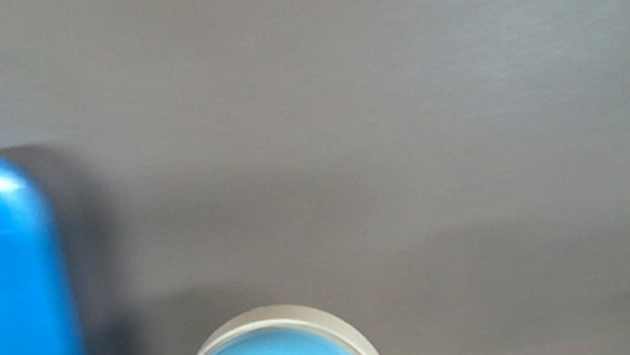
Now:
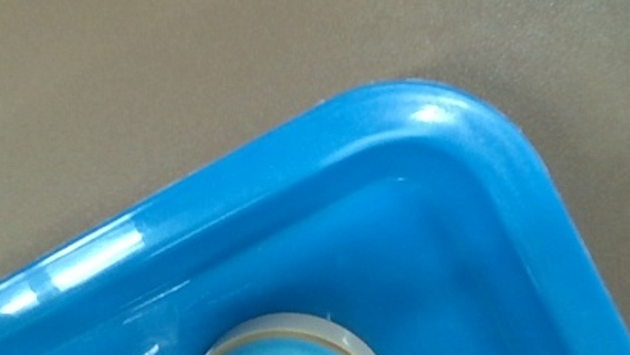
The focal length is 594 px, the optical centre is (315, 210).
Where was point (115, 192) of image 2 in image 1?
out of view
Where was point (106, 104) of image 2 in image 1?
out of view
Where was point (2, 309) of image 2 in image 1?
out of view
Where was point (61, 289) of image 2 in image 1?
out of view
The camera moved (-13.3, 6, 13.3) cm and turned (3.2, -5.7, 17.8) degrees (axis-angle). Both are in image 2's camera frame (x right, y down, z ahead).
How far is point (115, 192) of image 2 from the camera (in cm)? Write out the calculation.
Match in image 1: out of view, so can't triangulate
Estimated depth ~ 17.9 cm
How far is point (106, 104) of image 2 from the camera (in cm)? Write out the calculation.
Match in image 1: out of view, so can't triangulate
Estimated depth ~ 17.6 cm
